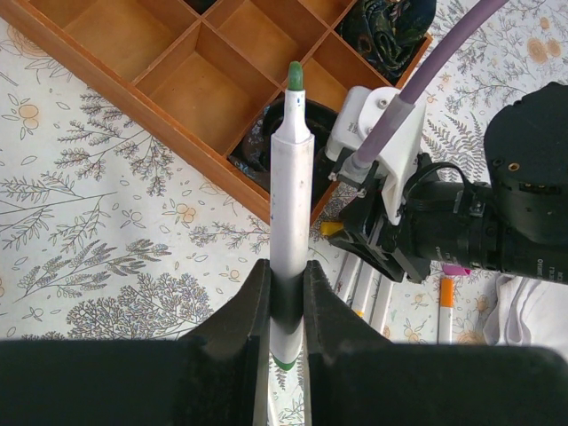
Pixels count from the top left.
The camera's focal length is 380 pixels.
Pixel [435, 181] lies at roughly 0.266 m from the camera.
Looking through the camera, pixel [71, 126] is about 0.307 m away.
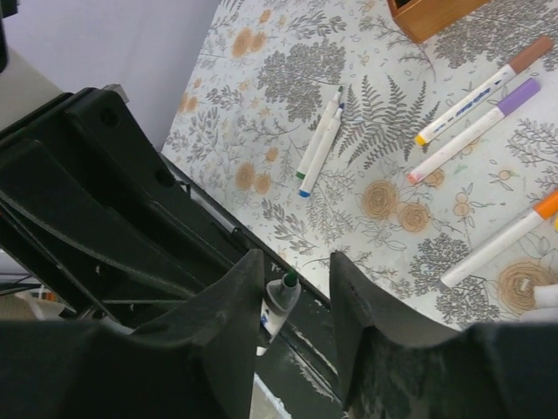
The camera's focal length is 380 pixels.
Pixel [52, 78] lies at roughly 0.611 m from the camera.
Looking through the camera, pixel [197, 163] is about 0.614 m away.
